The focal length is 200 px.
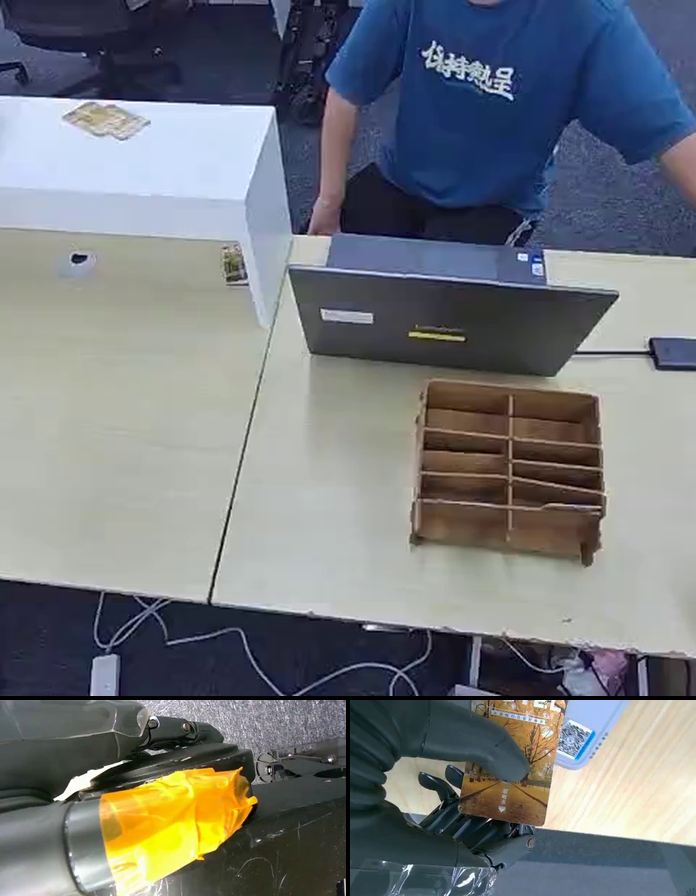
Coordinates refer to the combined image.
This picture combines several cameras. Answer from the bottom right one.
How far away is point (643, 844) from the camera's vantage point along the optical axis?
1.609 meters

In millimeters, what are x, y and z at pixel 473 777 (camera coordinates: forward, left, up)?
(118, 30, 13)

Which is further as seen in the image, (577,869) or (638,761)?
(577,869)

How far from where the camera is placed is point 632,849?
1635mm

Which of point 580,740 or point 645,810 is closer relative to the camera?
point 580,740

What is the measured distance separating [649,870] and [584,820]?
6.952 ft

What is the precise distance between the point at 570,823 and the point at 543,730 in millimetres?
130

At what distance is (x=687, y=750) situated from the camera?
175mm

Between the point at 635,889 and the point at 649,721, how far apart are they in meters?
2.423

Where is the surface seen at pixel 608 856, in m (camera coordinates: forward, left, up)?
(1.666, -0.721, -0.492)

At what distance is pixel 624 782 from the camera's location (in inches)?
7.51

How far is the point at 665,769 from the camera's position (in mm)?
187

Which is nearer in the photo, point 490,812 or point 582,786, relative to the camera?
point 490,812

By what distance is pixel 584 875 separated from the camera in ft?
5.912

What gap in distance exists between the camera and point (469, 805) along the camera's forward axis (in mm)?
120

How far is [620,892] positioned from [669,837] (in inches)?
87.16

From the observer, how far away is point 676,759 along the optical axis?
18.1 cm
